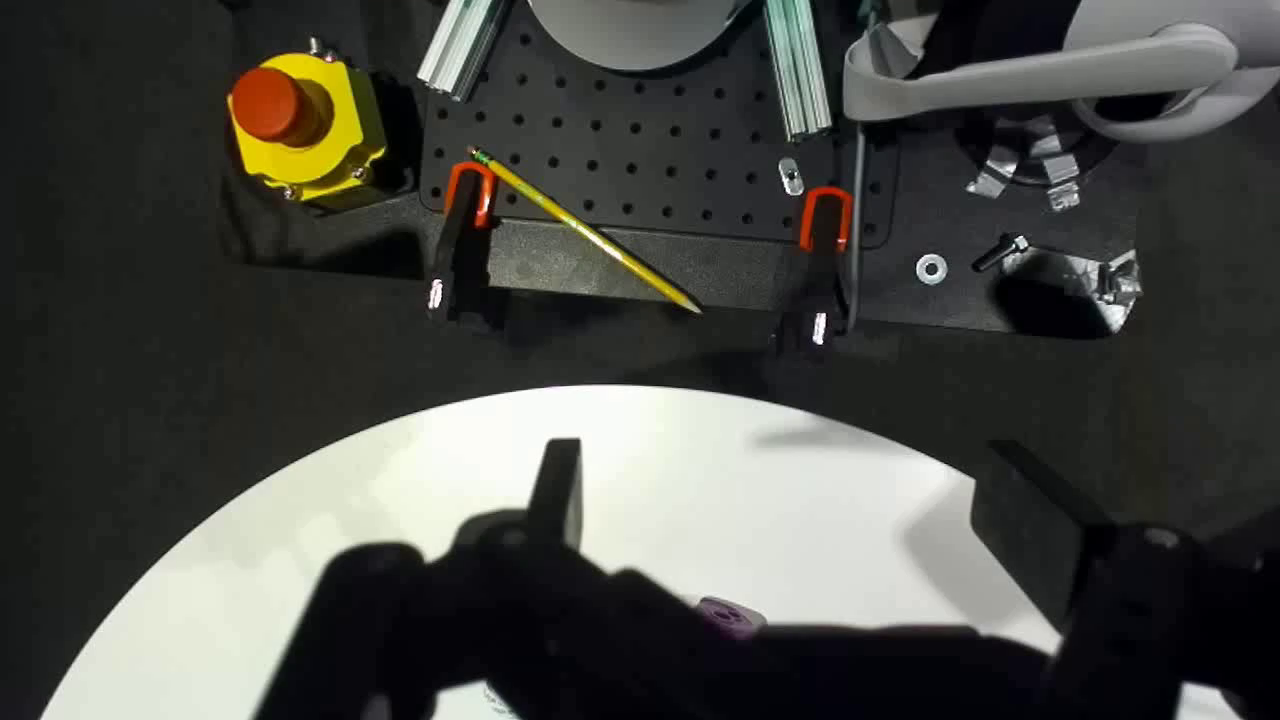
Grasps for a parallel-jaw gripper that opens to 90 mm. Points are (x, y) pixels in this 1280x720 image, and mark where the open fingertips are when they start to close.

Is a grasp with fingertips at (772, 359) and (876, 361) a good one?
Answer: No

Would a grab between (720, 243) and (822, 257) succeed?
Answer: No

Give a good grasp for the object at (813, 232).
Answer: [[780, 251], [875, 246]]

